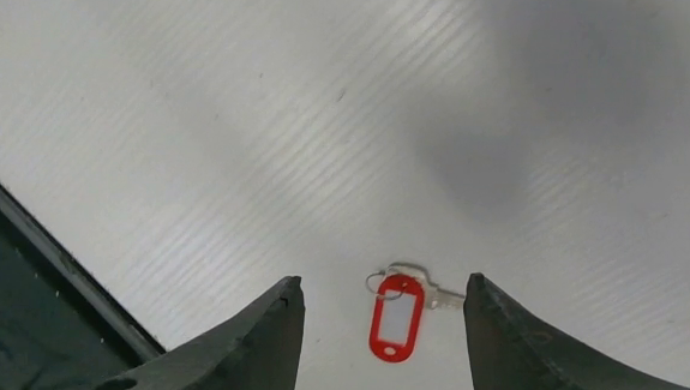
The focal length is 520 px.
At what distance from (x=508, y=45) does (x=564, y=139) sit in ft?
0.14

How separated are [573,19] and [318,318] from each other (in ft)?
0.56

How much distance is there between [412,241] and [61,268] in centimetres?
19.3

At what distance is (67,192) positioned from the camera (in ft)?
0.88

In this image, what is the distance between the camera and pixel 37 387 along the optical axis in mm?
321

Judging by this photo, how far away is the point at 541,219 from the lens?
0.695ft

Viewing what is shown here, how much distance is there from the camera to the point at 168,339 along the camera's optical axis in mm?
282

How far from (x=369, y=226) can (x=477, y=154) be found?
58mm

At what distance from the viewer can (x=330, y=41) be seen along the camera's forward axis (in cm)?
21.3

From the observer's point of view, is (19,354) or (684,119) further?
(19,354)

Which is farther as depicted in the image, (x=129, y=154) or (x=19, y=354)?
(x=19, y=354)

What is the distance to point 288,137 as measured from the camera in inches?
9.05

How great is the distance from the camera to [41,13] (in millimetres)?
242

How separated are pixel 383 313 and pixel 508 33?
0.13 meters

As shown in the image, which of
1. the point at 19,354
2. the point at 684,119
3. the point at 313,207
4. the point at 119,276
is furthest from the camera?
the point at 19,354

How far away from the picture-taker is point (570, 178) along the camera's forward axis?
204mm

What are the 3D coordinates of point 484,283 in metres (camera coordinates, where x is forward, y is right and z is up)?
(0.133, 0.037, -0.023)

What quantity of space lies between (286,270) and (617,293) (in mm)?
151

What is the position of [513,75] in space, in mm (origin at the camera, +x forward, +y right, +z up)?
(199, 65, 46)

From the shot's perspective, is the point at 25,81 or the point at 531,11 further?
the point at 25,81

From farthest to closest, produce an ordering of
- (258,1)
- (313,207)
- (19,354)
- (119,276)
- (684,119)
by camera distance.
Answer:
(19,354) → (119,276) → (313,207) → (258,1) → (684,119)

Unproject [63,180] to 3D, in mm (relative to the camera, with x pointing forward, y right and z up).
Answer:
(267, -138, 7)

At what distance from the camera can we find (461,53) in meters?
0.20
